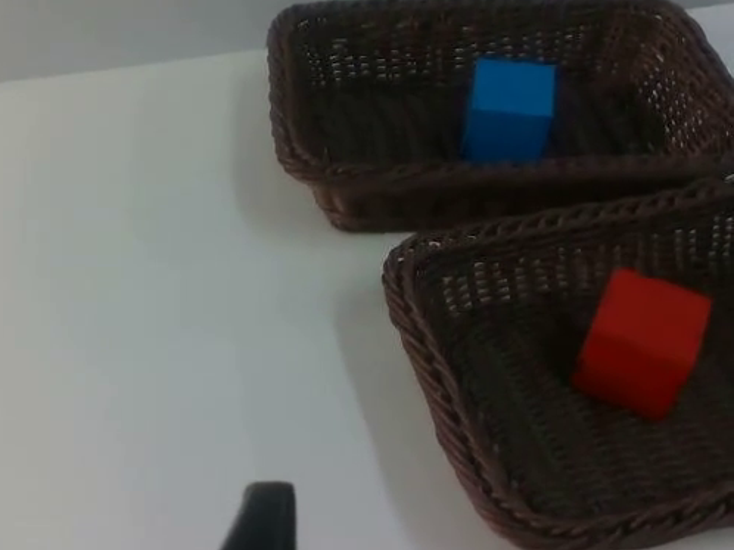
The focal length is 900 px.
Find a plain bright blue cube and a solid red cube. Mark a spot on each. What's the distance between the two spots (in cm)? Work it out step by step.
Plain bright blue cube: pixel (509, 112), depth ≈ 56.0 cm
Solid red cube: pixel (637, 359), depth ≈ 45.1 cm
Difference in the image plane ≈ 14.8 cm
Depth difference = 56.0 − 45.1 = 10.9 cm
Straight-line distance = √(difference in the image plane² + depth difference²) = √(14.8² + 10.9²) = 18.4 cm
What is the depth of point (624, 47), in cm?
65.0
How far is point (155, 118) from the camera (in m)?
0.676
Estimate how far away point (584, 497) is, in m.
0.447
